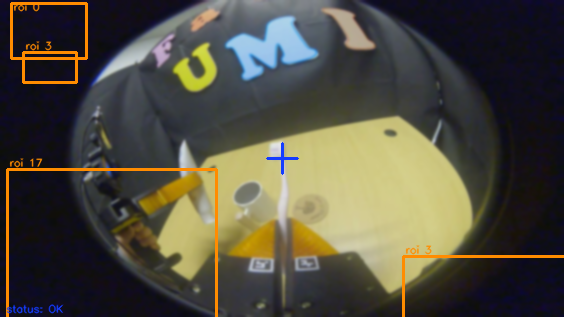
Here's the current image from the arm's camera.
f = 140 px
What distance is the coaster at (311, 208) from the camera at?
31.5 cm
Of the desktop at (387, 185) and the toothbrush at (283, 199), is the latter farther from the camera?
no
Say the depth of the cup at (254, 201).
26.5 cm
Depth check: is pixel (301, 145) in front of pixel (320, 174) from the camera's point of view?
no
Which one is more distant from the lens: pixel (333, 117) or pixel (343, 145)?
pixel (333, 117)
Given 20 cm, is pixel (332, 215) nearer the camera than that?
no
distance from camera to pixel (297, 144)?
60.4 cm
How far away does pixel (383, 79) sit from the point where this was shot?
37.1 cm
